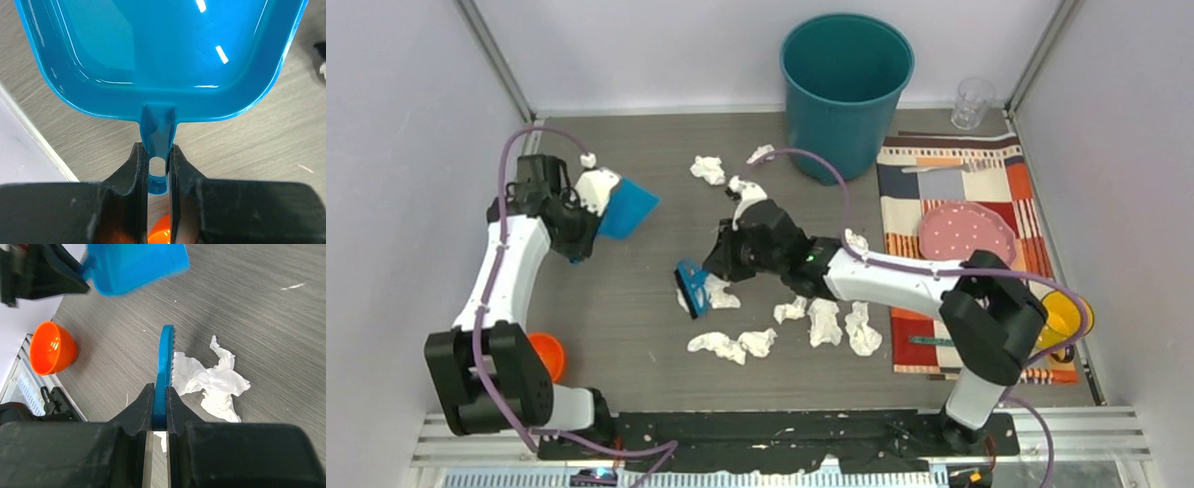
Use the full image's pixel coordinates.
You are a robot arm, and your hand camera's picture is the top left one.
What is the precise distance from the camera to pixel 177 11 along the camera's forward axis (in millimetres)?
104

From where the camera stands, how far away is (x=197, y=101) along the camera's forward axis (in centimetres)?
11.4

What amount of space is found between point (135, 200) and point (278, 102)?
0.232 m

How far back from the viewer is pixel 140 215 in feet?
0.242

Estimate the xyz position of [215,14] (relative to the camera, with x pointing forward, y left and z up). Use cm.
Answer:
(10.4, -2.7, 5.7)

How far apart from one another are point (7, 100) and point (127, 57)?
0.270 metres

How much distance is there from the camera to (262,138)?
256 mm

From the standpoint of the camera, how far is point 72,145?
303mm

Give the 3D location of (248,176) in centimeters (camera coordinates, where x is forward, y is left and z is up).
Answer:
(28.0, -12.0, -7.5)

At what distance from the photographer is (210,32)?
109 millimetres

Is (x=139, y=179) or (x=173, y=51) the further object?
(x=173, y=51)

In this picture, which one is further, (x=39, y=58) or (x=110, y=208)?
(x=39, y=58)

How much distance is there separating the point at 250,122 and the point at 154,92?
0.568ft

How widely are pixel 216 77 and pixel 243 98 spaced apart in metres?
0.021

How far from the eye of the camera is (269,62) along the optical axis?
0.314 ft

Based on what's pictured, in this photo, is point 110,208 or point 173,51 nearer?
point 110,208

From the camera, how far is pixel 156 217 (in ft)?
1.098
